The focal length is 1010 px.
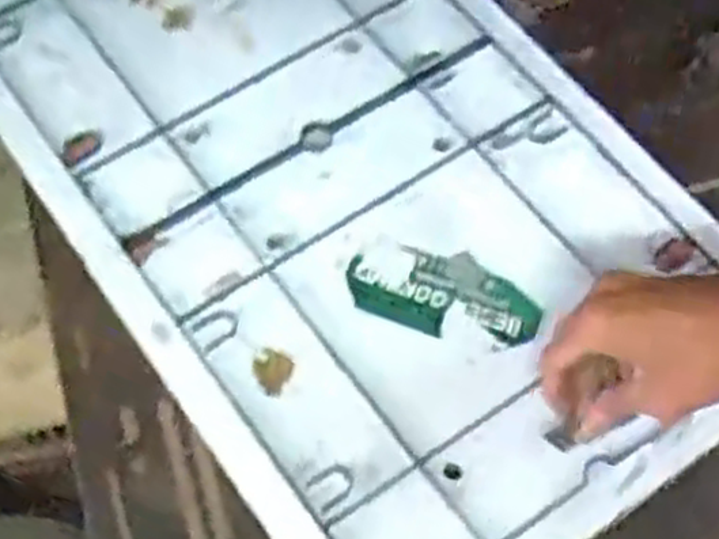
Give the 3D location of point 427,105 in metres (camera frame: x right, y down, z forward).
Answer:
(0.047, -0.110, 0.703)

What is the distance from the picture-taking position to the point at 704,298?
0.478 meters

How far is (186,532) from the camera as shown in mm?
575

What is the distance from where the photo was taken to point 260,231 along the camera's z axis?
2.151 feet

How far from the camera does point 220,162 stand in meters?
0.691

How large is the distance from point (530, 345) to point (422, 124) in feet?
0.614

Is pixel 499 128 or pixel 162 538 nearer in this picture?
pixel 162 538

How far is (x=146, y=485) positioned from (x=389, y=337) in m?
0.168

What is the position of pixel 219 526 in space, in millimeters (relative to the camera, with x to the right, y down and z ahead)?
(-80, 147, 575)

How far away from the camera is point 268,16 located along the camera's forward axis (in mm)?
760

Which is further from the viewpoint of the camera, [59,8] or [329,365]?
[59,8]

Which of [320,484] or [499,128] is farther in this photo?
[499,128]

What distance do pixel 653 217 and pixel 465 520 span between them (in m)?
0.230

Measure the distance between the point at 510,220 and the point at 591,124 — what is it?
96mm

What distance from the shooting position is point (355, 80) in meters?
0.720

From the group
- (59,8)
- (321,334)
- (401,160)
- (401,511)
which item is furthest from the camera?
(59,8)

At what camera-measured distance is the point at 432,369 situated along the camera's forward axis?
23.70 inches

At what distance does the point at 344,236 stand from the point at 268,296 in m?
0.065

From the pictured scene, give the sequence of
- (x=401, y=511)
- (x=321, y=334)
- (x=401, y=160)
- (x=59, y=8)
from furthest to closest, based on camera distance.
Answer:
(x=59, y=8) > (x=401, y=160) > (x=321, y=334) > (x=401, y=511)

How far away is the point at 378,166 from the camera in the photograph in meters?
0.681

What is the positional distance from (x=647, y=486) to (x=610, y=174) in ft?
0.701

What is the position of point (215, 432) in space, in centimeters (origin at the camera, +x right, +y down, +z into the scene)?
(-8.4, 9.7, 59.6)

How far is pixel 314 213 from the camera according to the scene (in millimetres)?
664
